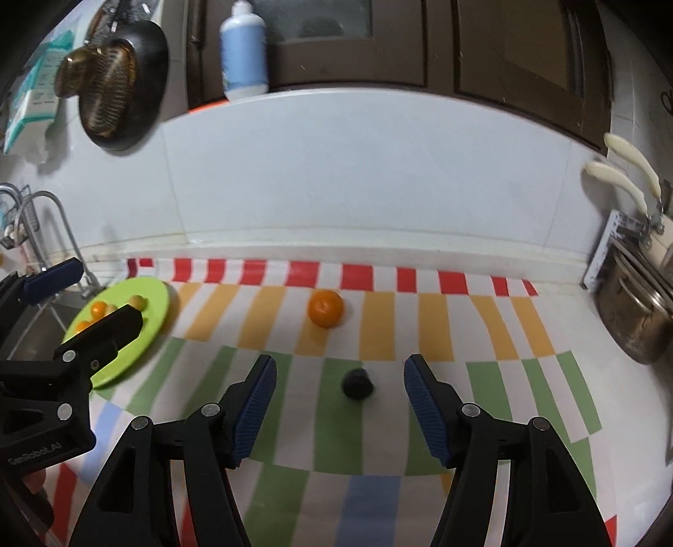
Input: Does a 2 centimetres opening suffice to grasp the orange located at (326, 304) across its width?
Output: No
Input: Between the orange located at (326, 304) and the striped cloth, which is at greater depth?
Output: orange
